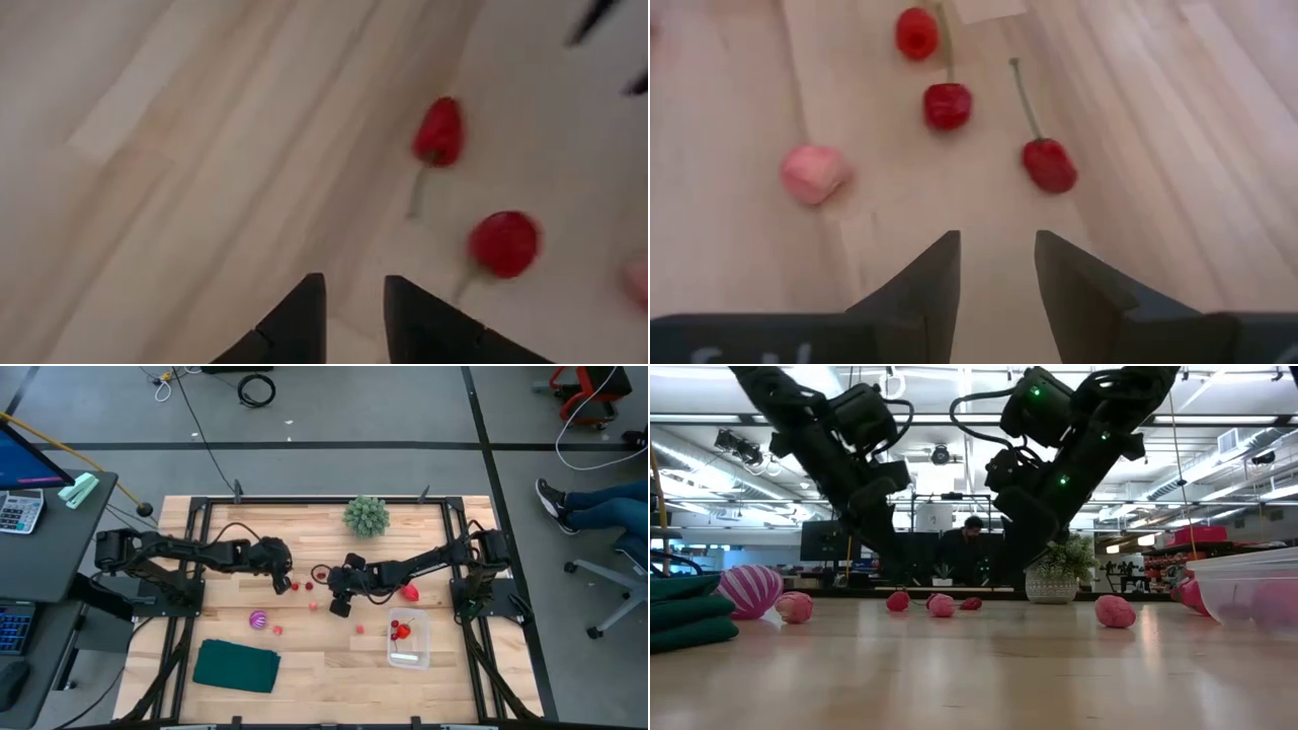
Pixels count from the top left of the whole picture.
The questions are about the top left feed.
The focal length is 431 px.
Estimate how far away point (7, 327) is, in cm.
16.3
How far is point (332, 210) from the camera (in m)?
0.18
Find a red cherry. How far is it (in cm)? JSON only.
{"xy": [505, 242], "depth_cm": 16.2}
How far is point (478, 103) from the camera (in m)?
0.20
